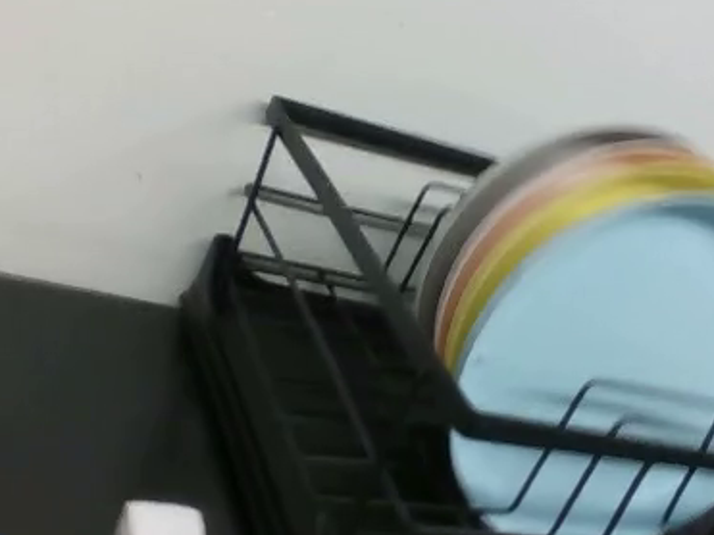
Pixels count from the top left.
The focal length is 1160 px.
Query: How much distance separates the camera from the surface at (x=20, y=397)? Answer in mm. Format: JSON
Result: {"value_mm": 565}
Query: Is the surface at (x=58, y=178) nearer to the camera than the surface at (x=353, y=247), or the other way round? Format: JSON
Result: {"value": "surface at (x=353, y=247)"}
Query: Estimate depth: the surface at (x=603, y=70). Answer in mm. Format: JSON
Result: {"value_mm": 732}
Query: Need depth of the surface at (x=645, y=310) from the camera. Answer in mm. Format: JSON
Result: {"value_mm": 584}
